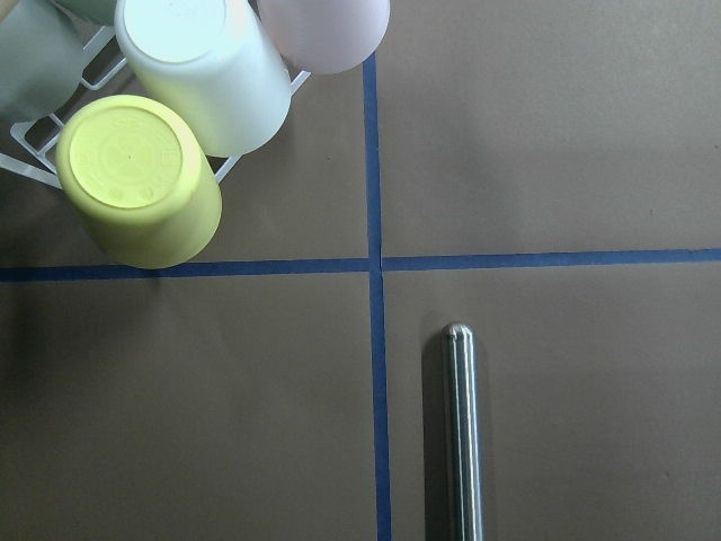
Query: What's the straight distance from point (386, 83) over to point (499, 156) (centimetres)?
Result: 9.8
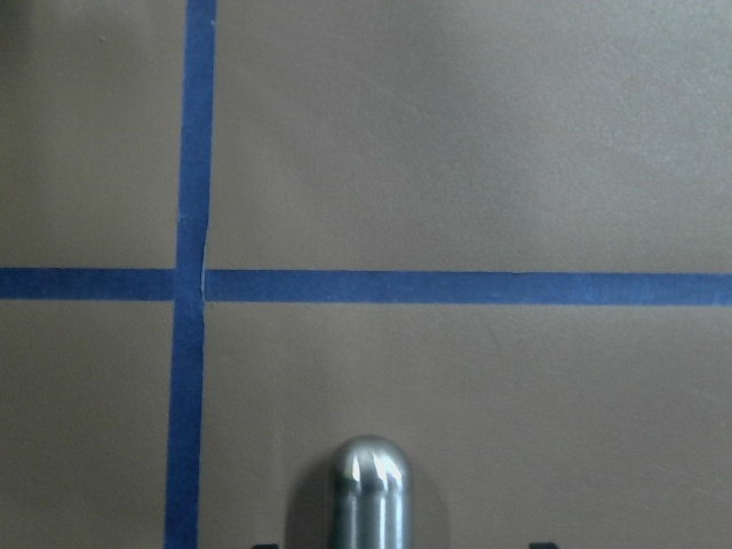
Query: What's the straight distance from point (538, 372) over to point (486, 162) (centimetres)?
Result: 6.5
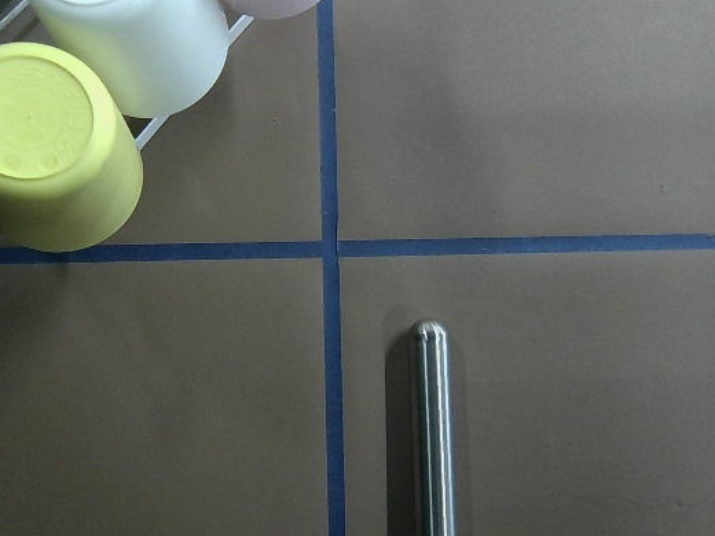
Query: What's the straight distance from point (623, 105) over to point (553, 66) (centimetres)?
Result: 5.0
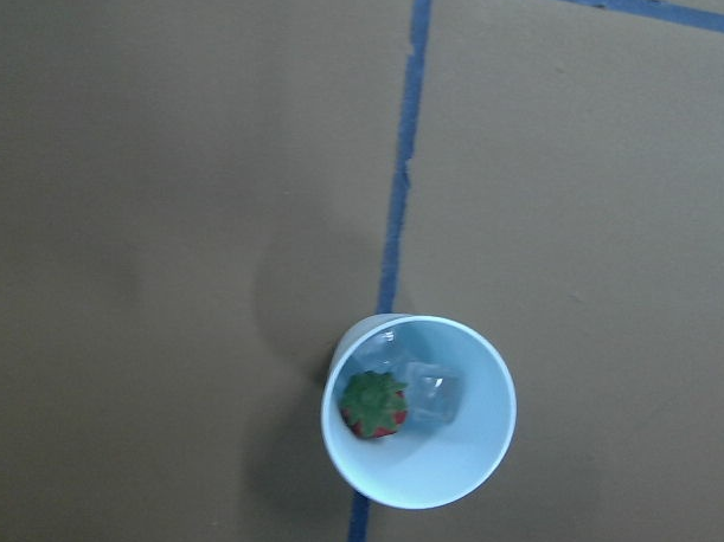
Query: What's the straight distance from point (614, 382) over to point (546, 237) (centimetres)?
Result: 9.4
